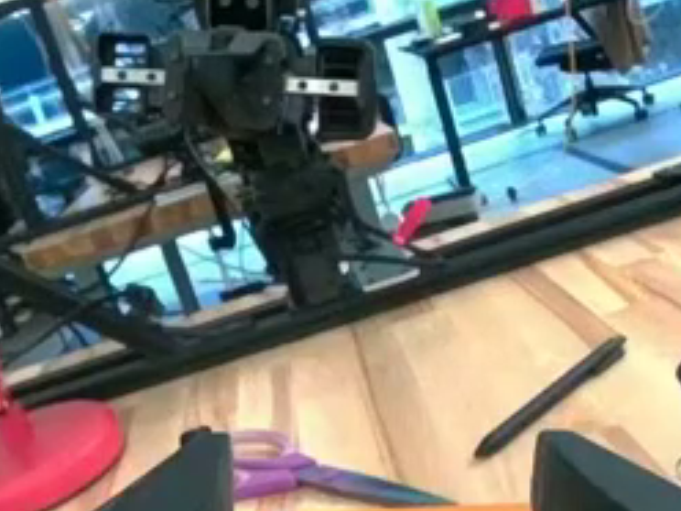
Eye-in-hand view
### Pixel (286, 157) — depth (centimetres)?
Roughly 71.3 cm.

### Tell me: pixel (317, 61) or pixel (15, 281), which is nearer the camera?
Pixel (317, 61).

### Distance of pixel (435, 89) from the lens (centimetres)?
Roughly 445.8 cm.

### Is pixel (558, 479) nearer than 21 cm to the camera or not? Return a boolean.
True

### what depth is pixel (418, 476) at
In centimetres, please.
Roughly 48.5 cm.

### what is distance of pixel (426, 421) to the camera
In centimetres, please.
Roughly 54.4 cm.

### distance pixel (435, 89) and pixel (15, 281)
In centimetres, please.
Roughly 385.5 cm.

